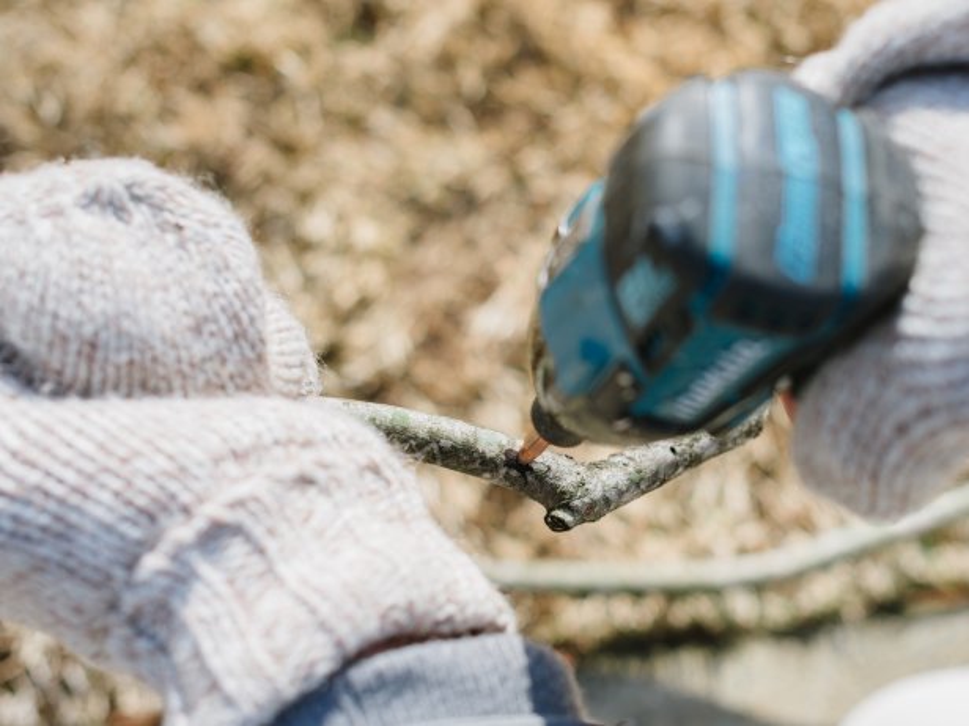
**The cordless power drill seen at [718, 263] width? (Unit: cm)**
Roughly 8.0 cm

**Report the depth value at the wooden branch seen at [551, 469]. (Unit: cm)**
Roughly 66.5 cm

**From where this photo was taken, how far away is the cordless power drill seen at [718, 263]? (Unit: cm)**
Roughly 47.3 cm

